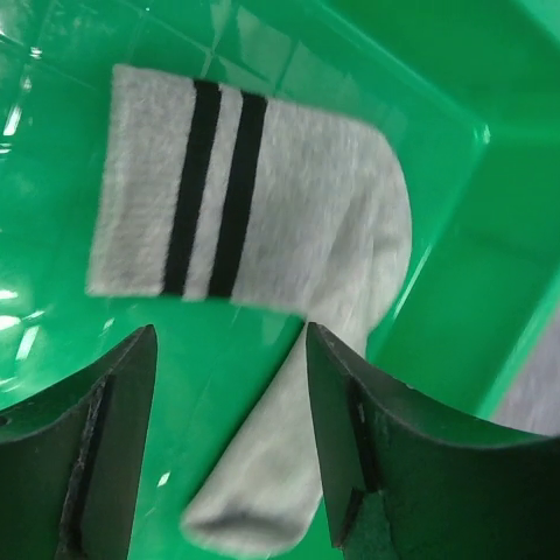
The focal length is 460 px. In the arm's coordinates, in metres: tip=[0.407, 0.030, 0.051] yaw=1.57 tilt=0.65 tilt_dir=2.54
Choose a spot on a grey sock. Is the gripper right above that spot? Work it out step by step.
Grey sock: at (252, 198)
Where the gripper would land: (194, 299)
Error right in the picture ≈ 0.020 m
Error up in the picture ≈ 0.040 m
Picture right, in the arm's axes = (cos(yaw), sin(yaw)) = (cos(1.57), sin(1.57)) = (0.001, 1.000)
Picture up, in the arm's axes = (-sin(yaw), cos(yaw)) = (-1.000, 0.001)
Move = error right × picture right + error up × picture up = 0.020 × (0.001, 1.000) + 0.040 × (-1.000, 0.001) = (-0.040, 0.020) m
Goal = tip + move = (0.407, 0.030) + (-0.040, 0.020) = (0.367, 0.050) m
Distance to move = √((-0.040)² + 0.020²) = 0.045 m
Lined up (within 0.02 m)? 0.045 ≥ 0.02, so no
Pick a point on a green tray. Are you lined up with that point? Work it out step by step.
Green tray: at (509, 198)
Where the gripper would land: (194, 299)
Error right in the picture ≈ 0.135 m
Error up in the picture ≈ 0.034 m
Picture right, in the arm's axes = (cos(yaw), sin(yaw)) = (cos(1.57), sin(1.57)) = (0.001, 1.000)
Picture up, in the arm's axes = (-sin(yaw), cos(yaw)) = (-1.000, 0.001)
Move = error right × picture right + error up × picture up = 0.135 × (0.001, 1.000) + 0.034 × (-1.000, 0.001) = (-0.034, 0.135) m
Goal = tip + move = (0.407, 0.030) + (-0.034, 0.135) = (0.373, 0.165) m
Distance to move = √((-0.034)² + 0.135²) = 0.139 m
Lined up (within 0.02 m)? 0.139 ≥ 0.02, so no
